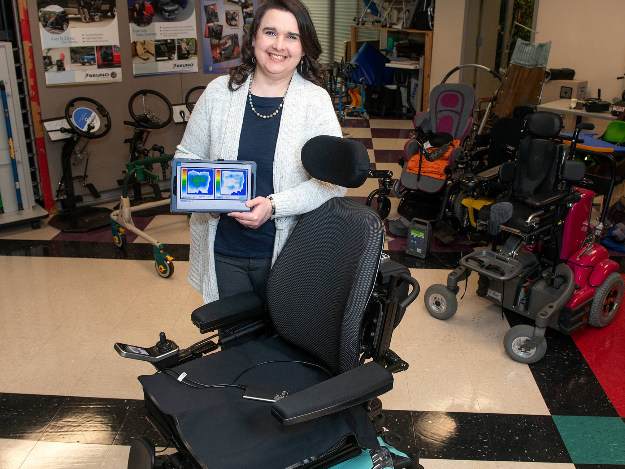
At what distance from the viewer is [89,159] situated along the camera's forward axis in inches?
183

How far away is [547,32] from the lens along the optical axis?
255 inches

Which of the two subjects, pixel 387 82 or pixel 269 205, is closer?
pixel 269 205

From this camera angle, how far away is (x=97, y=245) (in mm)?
4060

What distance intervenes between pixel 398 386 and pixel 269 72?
4.93ft

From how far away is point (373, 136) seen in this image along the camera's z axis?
699 cm

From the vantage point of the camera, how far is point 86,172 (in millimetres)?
4653

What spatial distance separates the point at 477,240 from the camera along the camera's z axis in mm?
4163

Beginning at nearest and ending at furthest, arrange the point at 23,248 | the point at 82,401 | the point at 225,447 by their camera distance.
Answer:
1. the point at 225,447
2. the point at 82,401
3. the point at 23,248

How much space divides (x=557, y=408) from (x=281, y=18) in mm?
1895

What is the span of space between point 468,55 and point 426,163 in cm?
403

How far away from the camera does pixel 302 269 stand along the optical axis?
174 cm

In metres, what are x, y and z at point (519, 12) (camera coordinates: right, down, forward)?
(2.81, -3.00, 8.30)

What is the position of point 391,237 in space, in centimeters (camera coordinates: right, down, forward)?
(55, 2, 426)

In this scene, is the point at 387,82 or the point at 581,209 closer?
the point at 581,209

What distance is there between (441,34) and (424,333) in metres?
5.23

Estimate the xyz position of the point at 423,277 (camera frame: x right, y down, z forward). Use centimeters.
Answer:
(66, 25, 364)

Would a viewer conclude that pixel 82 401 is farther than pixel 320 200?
Yes

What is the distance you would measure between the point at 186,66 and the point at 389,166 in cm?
199

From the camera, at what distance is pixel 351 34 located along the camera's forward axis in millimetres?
8813

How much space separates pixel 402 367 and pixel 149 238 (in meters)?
2.44

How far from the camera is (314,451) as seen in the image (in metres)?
1.44

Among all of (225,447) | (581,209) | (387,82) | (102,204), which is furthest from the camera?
(387,82)
